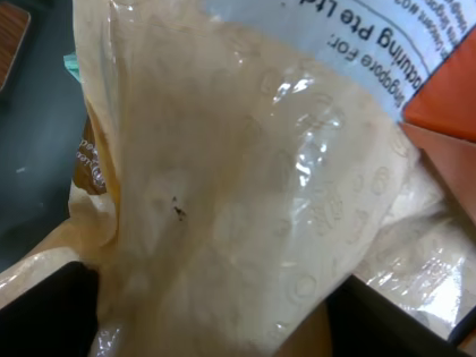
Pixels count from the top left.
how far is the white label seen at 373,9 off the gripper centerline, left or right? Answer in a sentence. That's 0.029 m to the right.
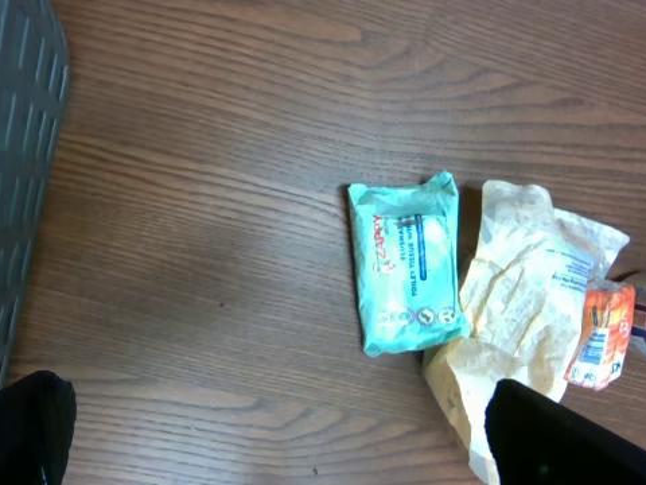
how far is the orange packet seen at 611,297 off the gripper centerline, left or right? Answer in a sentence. That's 0.237 m to the right.
